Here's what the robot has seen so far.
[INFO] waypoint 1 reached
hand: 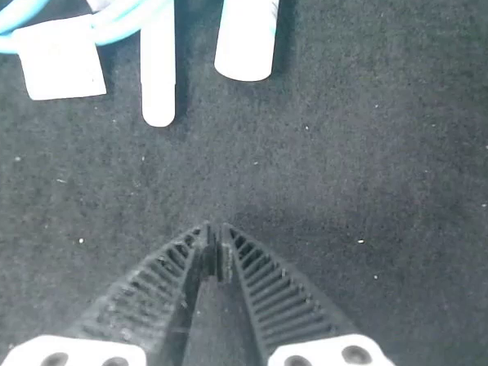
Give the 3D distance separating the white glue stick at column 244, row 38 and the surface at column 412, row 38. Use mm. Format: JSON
{"value_mm": 70}

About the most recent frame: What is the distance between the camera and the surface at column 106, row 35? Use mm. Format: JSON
{"value_mm": 143}

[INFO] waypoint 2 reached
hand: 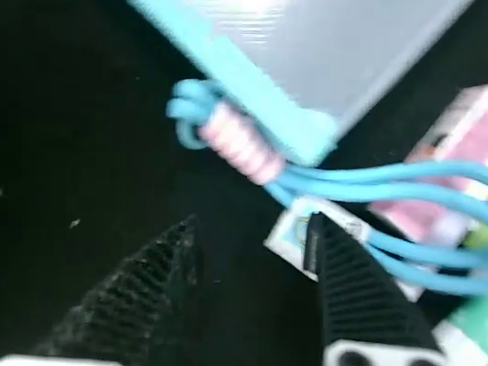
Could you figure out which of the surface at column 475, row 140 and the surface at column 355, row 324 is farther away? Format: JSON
{"value": "surface at column 475, row 140"}

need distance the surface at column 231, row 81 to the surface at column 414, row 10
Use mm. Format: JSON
{"value_mm": 77}

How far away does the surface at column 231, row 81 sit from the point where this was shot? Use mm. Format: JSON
{"value_mm": 127}

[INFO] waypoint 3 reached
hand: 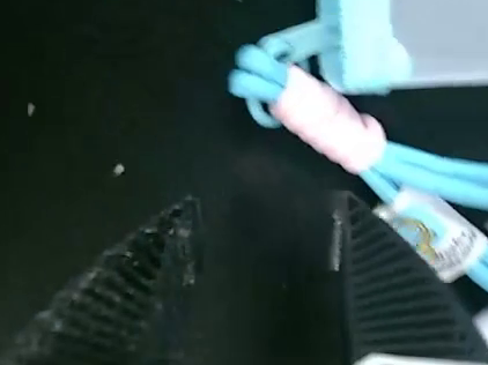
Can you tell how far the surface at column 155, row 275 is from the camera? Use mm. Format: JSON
{"value_mm": 107}

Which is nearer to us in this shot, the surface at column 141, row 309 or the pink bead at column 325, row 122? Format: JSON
{"value": "surface at column 141, row 309"}

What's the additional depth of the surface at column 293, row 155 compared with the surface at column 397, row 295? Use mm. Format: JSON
{"value_mm": 53}

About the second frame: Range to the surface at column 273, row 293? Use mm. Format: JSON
{"value_mm": 161}

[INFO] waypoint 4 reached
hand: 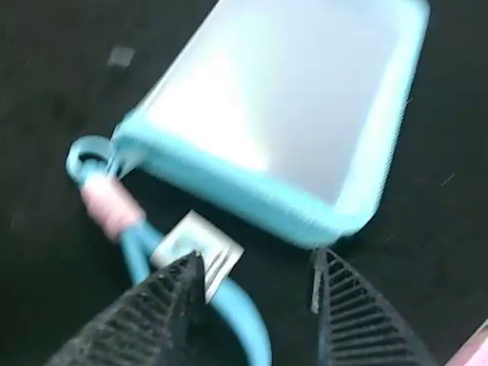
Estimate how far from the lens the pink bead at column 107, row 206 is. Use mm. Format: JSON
{"value_mm": 196}

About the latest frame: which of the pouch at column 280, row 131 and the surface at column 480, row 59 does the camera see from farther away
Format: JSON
{"value": "surface at column 480, row 59"}

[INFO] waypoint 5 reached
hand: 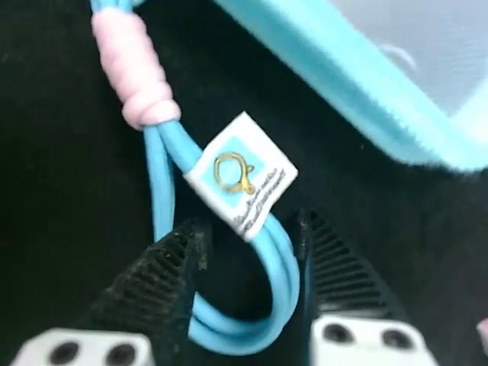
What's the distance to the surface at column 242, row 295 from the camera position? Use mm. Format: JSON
{"value_mm": 142}

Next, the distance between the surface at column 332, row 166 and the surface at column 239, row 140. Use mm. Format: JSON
{"value_mm": 41}

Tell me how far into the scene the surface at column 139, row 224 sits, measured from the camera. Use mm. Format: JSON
{"value_mm": 129}

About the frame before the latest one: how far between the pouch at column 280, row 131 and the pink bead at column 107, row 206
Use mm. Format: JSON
{"value_mm": 101}

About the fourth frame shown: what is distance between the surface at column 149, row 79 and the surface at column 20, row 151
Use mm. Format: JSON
{"value_mm": 75}

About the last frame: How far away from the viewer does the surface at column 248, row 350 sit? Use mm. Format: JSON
{"value_mm": 131}

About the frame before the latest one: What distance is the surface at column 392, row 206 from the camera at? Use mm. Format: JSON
{"value_mm": 230}

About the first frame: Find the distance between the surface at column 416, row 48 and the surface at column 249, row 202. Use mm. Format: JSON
{"value_mm": 93}

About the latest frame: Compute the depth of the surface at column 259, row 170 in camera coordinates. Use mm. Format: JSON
{"value_mm": 119}

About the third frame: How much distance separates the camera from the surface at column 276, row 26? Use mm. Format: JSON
{"value_mm": 144}

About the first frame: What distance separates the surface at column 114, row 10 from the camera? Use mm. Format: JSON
{"value_mm": 140}

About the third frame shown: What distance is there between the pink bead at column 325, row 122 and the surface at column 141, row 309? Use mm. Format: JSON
{"value_mm": 71}

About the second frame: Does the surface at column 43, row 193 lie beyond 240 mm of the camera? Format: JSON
{"value": false}

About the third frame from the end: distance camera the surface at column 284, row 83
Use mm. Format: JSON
{"value_mm": 137}

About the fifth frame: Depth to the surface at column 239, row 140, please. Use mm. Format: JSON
{"value_mm": 116}

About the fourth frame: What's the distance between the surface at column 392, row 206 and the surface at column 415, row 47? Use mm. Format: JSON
{"value_mm": 121}

